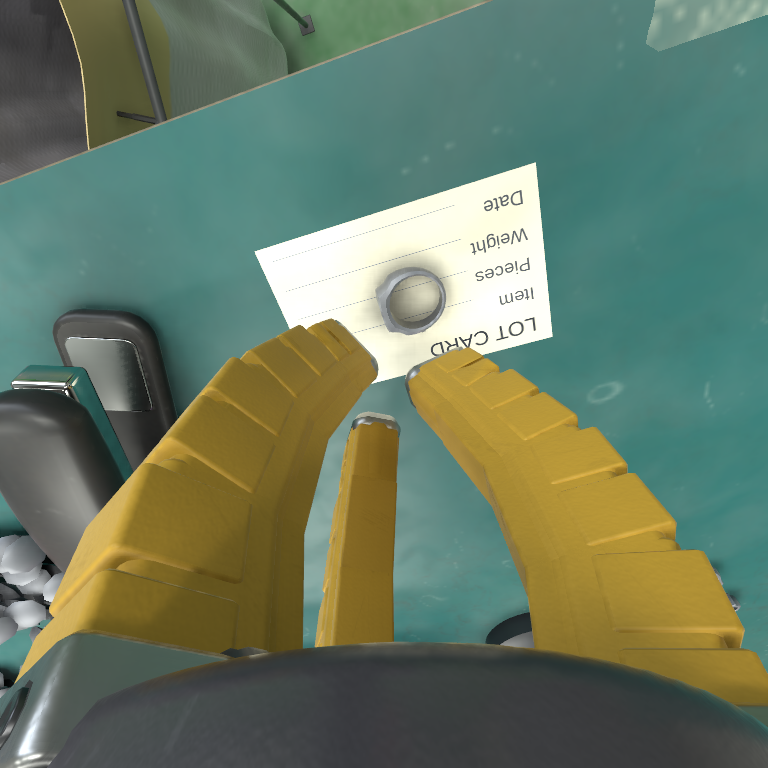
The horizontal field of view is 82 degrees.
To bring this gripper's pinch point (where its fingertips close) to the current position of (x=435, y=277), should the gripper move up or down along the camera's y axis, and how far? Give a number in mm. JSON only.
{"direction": "up", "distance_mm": 42}

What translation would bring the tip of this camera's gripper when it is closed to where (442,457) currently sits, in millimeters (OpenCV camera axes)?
(28, 32, 76)

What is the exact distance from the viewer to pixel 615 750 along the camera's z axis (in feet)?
0.086

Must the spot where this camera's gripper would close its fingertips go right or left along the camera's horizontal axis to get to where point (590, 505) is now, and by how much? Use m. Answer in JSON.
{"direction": "right", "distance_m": 0.034}

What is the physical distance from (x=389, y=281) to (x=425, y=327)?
0.075ft

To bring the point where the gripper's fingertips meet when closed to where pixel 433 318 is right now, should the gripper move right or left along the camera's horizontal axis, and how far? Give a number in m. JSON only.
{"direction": "right", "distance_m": 0.019}

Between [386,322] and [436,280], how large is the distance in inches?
0.93

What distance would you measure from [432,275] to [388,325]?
0.024 m

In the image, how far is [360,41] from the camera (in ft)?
2.353

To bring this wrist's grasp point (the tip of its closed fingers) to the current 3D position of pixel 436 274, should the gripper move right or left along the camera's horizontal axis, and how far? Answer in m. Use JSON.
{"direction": "right", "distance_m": 0.019}

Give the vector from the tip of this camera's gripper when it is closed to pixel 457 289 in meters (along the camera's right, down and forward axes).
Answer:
(0.027, -0.039, 0.030)

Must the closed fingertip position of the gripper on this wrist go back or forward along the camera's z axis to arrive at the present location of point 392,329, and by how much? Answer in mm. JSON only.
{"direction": "forward", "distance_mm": 27}

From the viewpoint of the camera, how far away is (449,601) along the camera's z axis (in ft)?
0.914

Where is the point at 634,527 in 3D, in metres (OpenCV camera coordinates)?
(0.039, 0.022, 0.067)

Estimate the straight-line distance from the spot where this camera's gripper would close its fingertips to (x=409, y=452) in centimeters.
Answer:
8.1

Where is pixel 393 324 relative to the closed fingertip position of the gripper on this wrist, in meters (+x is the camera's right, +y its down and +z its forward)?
(0.003, -0.026, 0.026)

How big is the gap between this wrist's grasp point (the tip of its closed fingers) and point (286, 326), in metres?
0.060

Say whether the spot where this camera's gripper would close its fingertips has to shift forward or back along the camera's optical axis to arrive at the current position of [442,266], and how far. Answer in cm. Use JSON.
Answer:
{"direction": "forward", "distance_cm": 2.5}

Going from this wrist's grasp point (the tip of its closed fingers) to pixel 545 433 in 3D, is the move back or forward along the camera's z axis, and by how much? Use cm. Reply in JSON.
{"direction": "back", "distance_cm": 4.5}

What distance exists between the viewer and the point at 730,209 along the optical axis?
0.497 ft
